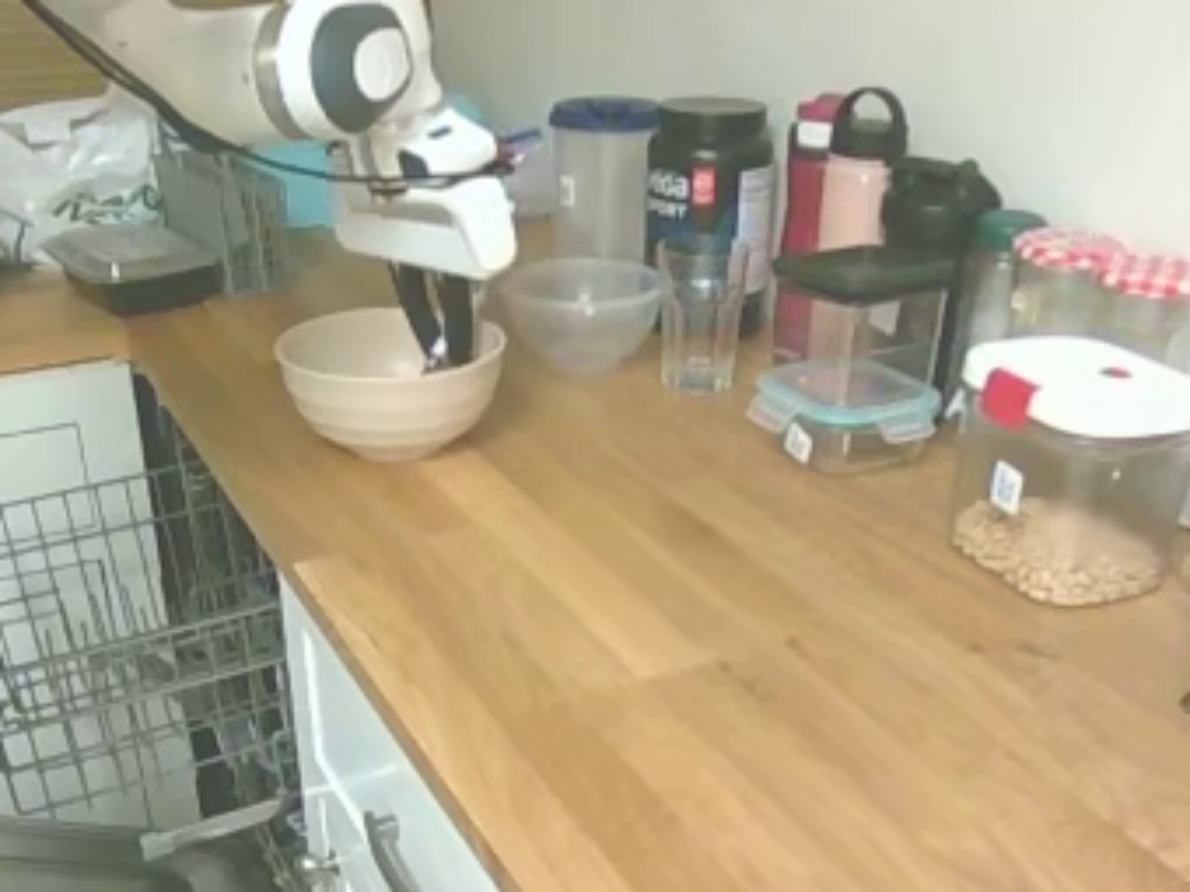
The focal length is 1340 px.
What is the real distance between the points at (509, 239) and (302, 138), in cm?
17.7
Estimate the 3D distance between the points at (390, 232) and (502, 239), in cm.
11.8
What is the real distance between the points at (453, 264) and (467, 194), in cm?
6.6
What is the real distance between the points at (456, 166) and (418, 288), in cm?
15.8
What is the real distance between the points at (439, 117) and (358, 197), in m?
0.118
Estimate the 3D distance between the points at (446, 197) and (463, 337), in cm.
14.8
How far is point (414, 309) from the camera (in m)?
1.159
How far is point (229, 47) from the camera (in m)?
0.939
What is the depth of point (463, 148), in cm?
101.7
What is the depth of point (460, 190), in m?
1.021
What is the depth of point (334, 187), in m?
1.138
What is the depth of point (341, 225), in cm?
116.1
